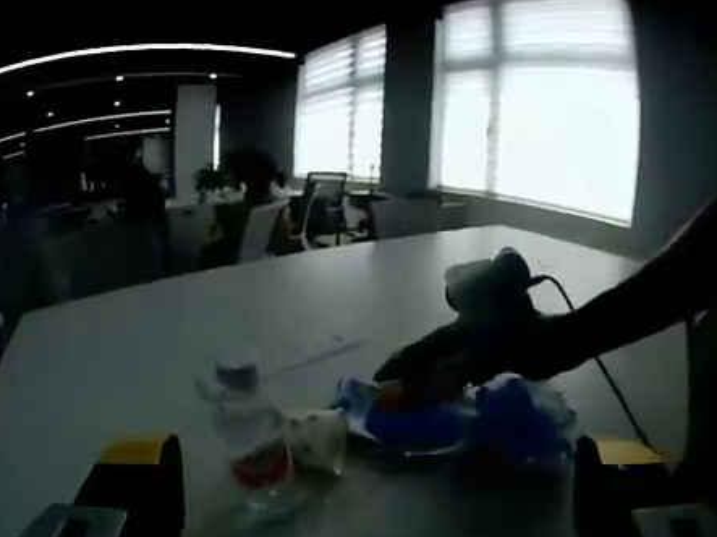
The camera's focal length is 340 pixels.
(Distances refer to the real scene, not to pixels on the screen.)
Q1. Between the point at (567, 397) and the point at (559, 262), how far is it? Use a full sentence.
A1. Going straight from the point at (559, 262) to the point at (567, 397) covers 0.72 meters.

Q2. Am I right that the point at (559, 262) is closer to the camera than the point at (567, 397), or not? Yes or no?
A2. no

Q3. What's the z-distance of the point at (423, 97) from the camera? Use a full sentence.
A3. Seen from the camera, the point at (423, 97) lies at a depth of 2.59 meters.

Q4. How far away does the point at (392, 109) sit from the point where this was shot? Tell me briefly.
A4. The depth of the point at (392, 109) is 2.91 meters.

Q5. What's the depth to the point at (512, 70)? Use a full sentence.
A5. The camera is separated from the point at (512, 70) by 1.94 meters.

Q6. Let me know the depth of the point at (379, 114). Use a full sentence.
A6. Along the camera's viewing axis, the point at (379, 114) is 3.12 meters out.

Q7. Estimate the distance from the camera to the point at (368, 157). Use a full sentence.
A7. From the lens, the point at (368, 157) is about 3.38 meters away.

